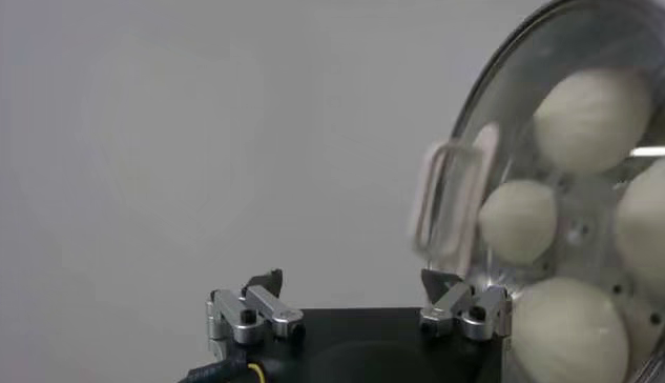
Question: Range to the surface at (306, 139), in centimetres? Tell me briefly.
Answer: 57.9 centimetres from the camera.

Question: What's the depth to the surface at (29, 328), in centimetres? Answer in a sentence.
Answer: The camera is 55.9 centimetres from the surface at (29, 328).

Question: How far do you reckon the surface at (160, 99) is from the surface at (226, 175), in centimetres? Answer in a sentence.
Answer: They're about 16.4 centimetres apart.

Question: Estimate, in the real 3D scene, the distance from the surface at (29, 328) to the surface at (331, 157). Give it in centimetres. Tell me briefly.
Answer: Around 57.0 centimetres.

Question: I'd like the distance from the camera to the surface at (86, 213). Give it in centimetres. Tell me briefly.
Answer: Approximately 56.3 centimetres.

